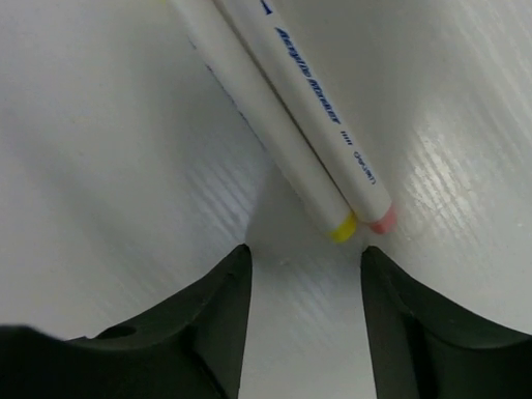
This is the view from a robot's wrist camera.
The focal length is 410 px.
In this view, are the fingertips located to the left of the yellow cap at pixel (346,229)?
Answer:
yes
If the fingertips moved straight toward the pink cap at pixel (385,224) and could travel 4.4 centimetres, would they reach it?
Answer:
yes
